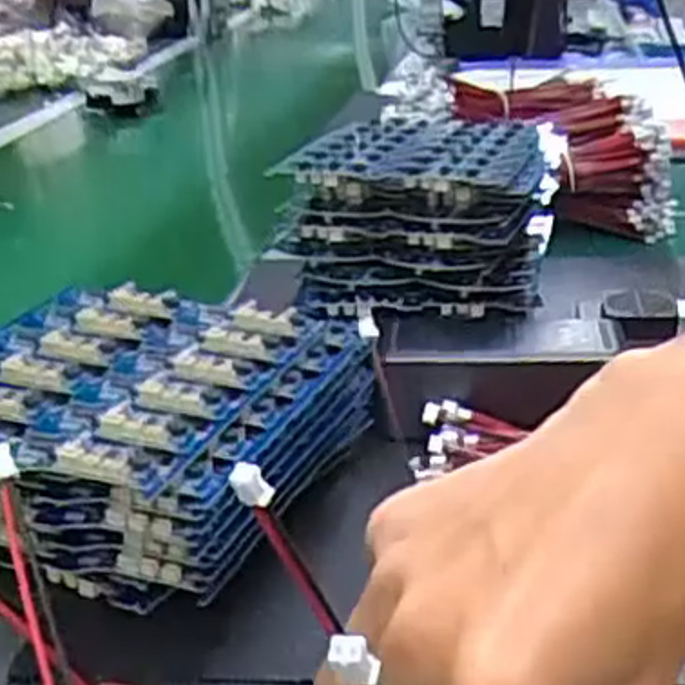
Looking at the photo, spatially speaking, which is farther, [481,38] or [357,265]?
[481,38]

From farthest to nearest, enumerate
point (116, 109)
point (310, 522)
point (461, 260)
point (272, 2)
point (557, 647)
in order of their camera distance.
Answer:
point (272, 2) → point (116, 109) → point (461, 260) → point (310, 522) → point (557, 647)

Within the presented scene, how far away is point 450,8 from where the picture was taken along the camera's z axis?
184.3cm

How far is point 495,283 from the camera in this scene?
0.620m

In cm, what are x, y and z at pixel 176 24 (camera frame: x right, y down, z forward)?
(-28.9, -55.9, 198.9)

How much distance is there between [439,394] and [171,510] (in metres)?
0.198

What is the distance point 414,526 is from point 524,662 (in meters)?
0.052

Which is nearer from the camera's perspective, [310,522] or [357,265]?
[310,522]

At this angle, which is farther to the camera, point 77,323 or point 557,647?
point 77,323

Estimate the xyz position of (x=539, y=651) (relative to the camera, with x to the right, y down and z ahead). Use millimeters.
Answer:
(44, 69, 244)

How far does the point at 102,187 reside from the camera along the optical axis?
4.831 ft

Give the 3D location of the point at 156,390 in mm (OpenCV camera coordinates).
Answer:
(-72, 19, 440)

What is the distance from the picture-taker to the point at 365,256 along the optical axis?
2.067 feet

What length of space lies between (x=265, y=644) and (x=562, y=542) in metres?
0.200

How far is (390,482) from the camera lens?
529mm

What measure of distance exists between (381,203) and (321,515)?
7.89 inches

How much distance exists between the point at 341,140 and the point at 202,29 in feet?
4.871

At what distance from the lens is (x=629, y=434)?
0.276 metres

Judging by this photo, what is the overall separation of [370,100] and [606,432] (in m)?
1.089

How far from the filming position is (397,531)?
0.931ft

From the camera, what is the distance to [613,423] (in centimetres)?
28.1

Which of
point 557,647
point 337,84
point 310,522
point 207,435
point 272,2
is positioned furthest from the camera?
point 272,2

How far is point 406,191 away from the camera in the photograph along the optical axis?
610mm
